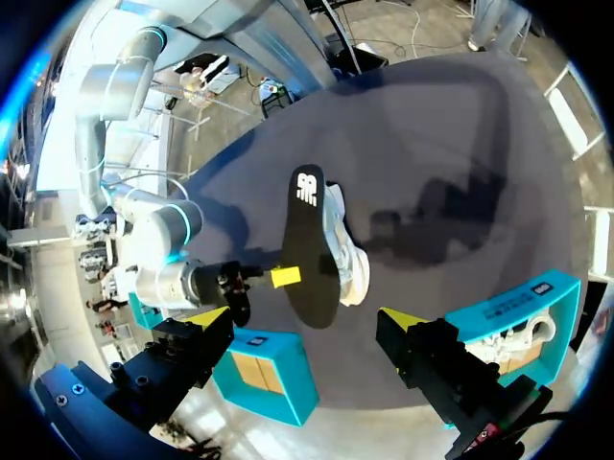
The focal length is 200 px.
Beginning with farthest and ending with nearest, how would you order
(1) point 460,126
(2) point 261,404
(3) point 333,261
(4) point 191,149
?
(4) point 191,149
(2) point 261,404
(1) point 460,126
(3) point 333,261

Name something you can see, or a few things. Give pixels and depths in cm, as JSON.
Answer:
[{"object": "insole", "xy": [308, 252], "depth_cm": 29.4}]

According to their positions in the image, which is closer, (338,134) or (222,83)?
(338,134)

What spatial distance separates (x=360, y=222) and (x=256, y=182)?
32.6cm

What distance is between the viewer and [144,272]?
0.322 metres

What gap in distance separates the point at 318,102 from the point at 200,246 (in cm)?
66.5

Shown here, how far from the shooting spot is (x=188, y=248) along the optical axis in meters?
0.773

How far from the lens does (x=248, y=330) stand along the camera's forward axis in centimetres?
62.7

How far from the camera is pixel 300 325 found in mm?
539

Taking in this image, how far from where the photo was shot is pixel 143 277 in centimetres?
31.8

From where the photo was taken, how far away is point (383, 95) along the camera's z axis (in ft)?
1.297

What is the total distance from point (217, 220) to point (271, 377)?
604 millimetres

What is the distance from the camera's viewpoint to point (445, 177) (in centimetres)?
35.4

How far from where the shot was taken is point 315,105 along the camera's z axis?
48.0 cm

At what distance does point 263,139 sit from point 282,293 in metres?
0.464

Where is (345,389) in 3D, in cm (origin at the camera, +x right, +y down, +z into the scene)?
(12.4, 47.8, 48.3)

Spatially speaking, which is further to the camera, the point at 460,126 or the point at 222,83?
the point at 222,83

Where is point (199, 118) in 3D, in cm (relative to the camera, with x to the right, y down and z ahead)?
(-130.5, -143.1, 194.0)
